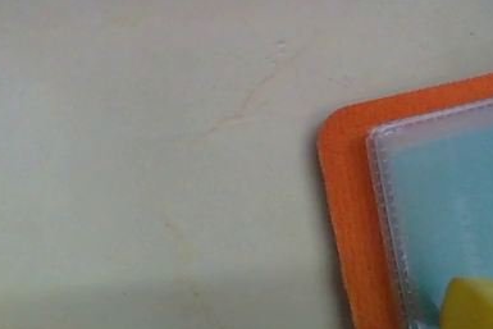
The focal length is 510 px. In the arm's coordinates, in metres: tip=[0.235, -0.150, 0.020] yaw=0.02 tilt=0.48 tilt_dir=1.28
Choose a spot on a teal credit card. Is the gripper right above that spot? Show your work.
Teal credit card: pixel (491, 183)
Spot straight below the gripper: (197, 293)
Offset right in the picture ≈ 0.061 m
Offset up in the picture ≈ 0.020 m
Picture right, in the arm's axes = (cos(yaw), sin(yaw)) = (cos(0.02), sin(0.02)) = (1.000, 0.020)
Picture up, in the arm's axes = (-sin(yaw), cos(yaw)) = (-0.020, 1.000)
Move = offset right × picture right + offset up × picture up = 0.061 × (1.000, 0.020) + 0.020 × (-0.020, 1.000) = (0.061, 0.021) m
Target = tip + move = (0.235, -0.150) + (0.061, 0.021) = (0.296, -0.129) m
Distance to move = √(0.061² + 0.021²) = 0.065 m
Lined up (within 0.02 m)? 0.065 ≥ 0.02, so no
